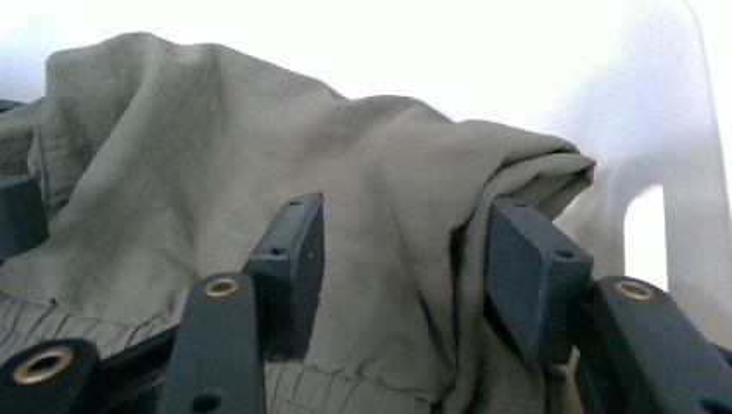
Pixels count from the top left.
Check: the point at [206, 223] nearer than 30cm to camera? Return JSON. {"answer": true}
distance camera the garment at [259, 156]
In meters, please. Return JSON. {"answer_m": 0.181}
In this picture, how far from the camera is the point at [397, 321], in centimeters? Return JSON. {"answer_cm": 10.4}
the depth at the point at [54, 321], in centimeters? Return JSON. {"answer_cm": 13.9}
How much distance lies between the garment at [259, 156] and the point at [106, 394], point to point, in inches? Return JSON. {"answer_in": 5.3}
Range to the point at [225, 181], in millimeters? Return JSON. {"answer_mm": 175}
